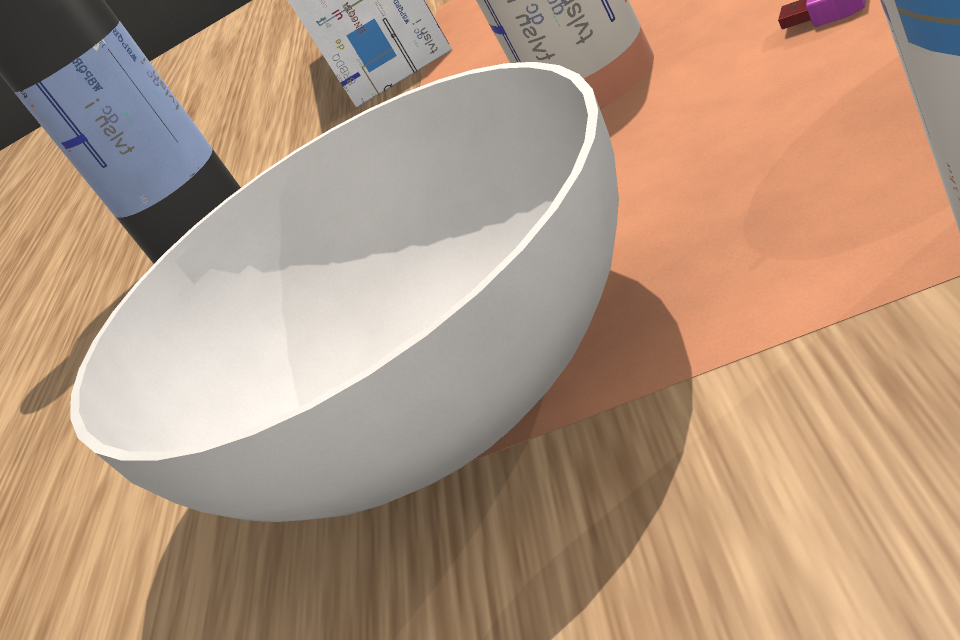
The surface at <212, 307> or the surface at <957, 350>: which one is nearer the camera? surface at <957, 350>
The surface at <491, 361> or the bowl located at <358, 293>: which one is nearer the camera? surface at <491, 361>
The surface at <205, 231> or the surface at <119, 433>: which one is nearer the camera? surface at <119, 433>
